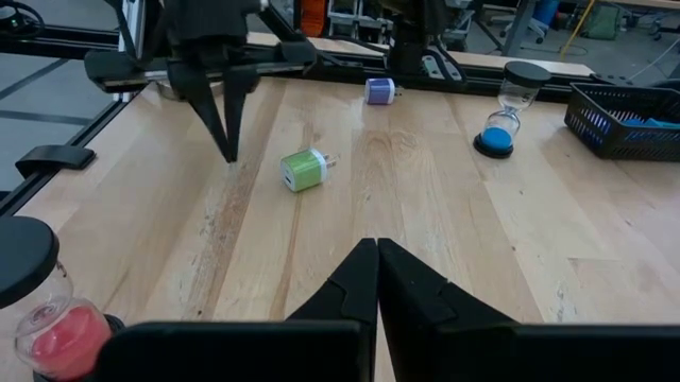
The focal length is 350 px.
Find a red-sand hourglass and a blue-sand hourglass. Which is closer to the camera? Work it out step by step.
Red-sand hourglass: at (60, 330), depth ≈ 16.7 cm
Blue-sand hourglass: at (527, 75), depth ≈ 34.5 cm
Comparison: 16.7 < 34.5
Closer: red-sand hourglass
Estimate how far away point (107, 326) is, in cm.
20.1
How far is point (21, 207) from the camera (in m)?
0.28
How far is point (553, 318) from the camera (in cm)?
25.1
